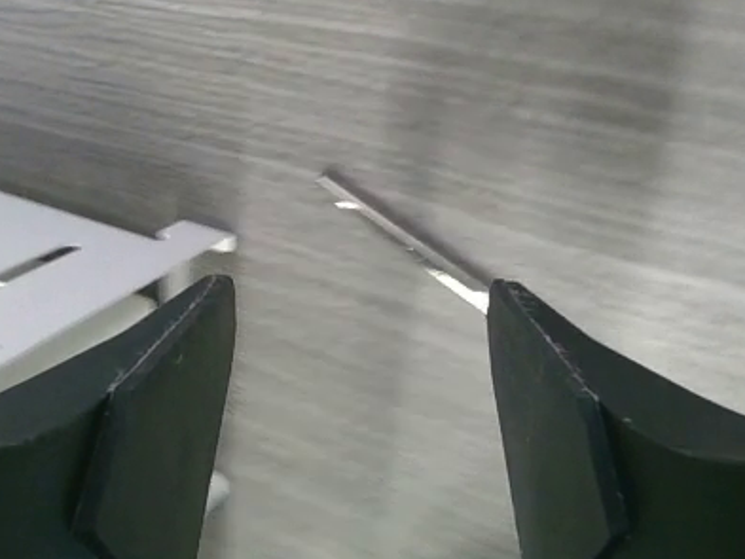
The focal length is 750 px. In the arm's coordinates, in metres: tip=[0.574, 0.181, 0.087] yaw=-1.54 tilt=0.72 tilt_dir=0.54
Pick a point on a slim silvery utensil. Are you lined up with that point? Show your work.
Slim silvery utensil: at (406, 245)
Going straight down, the gripper lands at: (451, 213)
Offset right in the picture ≈ -0.013 m
Offset up in the picture ≈ -0.011 m
Picture right, in the arm's axes = (cos(yaw), sin(yaw)) = (cos(-1.54), sin(-1.54)) = (0.031, -1.000)
Picture up, in the arm's axes = (-sin(yaw), cos(yaw)) = (1.000, 0.031)
Move = offset right × picture right + offset up × picture up = -0.013 × (0.031, -1.000) + (-0.011) × (1.000, 0.031) = (-0.011, 0.013) m
New position = tip + move = (0.574, 0.181) + (-0.011, 0.013) = (0.563, 0.194) m
Distance to move = √((-0.011)² + 0.013²) = 0.017 m
Lined up (within 0.02 m)? 0.017 < 0.02, so yes
